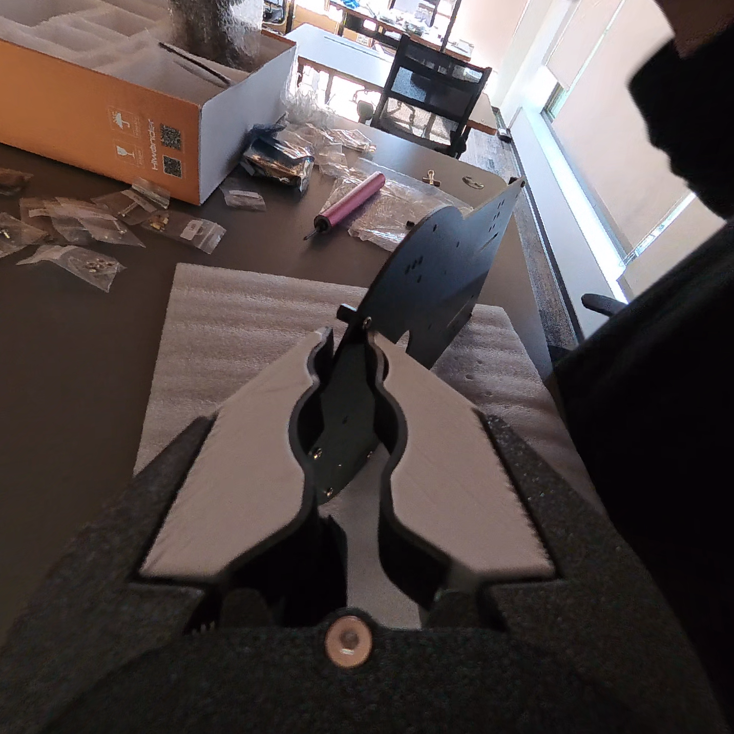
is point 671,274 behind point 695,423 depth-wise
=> Yes
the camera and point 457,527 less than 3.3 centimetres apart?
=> No
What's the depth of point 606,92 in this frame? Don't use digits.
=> Three hundred sixteen centimetres
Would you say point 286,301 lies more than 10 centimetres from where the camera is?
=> Yes
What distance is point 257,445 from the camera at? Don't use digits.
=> Nine centimetres
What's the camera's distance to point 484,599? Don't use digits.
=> Six centimetres
